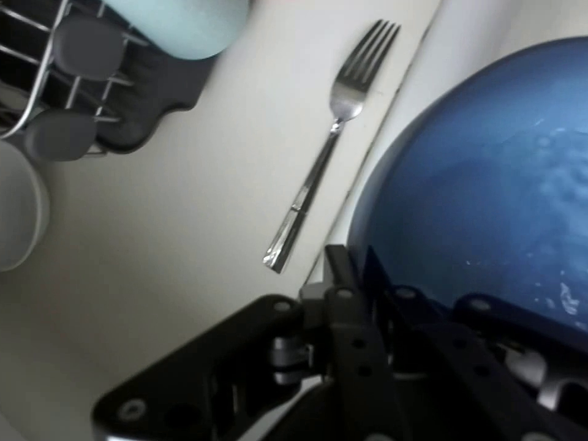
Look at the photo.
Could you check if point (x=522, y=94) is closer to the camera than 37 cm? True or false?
true
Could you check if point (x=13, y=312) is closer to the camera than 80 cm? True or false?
true
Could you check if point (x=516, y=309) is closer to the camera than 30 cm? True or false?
true
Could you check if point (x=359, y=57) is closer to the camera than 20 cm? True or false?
false
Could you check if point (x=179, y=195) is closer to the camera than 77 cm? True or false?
true
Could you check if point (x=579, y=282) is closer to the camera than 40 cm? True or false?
true
